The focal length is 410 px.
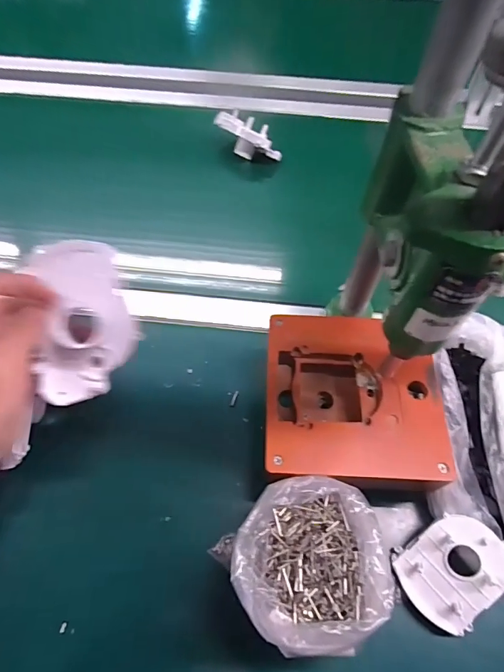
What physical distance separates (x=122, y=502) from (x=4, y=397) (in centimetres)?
18.2

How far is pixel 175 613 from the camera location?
0.345 m

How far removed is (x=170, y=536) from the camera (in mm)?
375

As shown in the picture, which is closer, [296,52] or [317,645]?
[317,645]

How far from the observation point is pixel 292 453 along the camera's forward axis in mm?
336

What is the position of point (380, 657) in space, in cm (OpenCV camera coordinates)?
(10.6, 26.5, 34.1)

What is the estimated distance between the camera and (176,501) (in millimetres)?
387

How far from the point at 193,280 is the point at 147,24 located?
46.52 inches

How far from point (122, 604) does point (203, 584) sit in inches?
2.68

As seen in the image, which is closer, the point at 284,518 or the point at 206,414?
the point at 284,518

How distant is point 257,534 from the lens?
29.7 cm

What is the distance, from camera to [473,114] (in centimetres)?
69.4

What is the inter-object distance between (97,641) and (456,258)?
38.0cm

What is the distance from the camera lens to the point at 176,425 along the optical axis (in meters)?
0.411

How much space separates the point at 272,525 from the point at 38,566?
0.205 meters

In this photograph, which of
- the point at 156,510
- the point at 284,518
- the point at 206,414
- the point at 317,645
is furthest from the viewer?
the point at 206,414

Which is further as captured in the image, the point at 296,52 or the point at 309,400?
the point at 296,52

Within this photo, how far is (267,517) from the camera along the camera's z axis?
304 mm

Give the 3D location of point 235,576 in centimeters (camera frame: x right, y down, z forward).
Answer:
(-1.1, 16.1, 27.8)

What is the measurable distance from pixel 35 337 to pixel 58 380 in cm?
3.2

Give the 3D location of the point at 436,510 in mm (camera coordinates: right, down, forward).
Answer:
(159, 150, 356)

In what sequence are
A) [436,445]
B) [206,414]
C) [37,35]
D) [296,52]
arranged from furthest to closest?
[296,52] > [37,35] > [206,414] > [436,445]

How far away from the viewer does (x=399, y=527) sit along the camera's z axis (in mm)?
371
